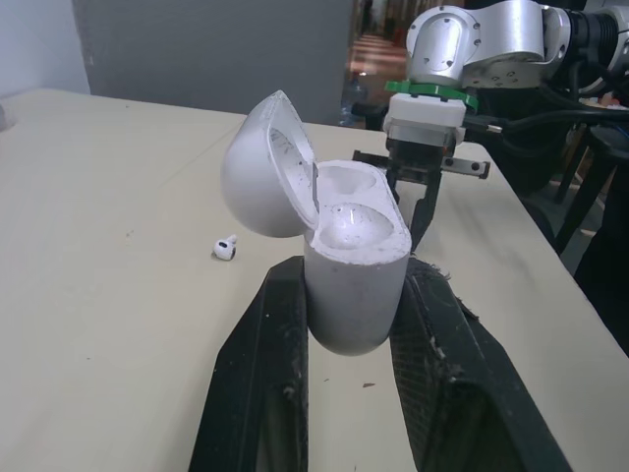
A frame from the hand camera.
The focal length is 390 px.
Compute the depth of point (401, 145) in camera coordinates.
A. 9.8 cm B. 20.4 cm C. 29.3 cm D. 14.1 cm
C. 29.3 cm

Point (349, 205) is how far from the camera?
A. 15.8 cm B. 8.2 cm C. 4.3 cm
B. 8.2 cm

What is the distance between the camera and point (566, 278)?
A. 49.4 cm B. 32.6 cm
B. 32.6 cm

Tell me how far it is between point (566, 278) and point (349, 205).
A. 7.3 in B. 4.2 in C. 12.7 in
C. 12.7 in

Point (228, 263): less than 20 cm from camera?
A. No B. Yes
A. No

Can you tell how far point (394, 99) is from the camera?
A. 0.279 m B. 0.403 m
A. 0.279 m

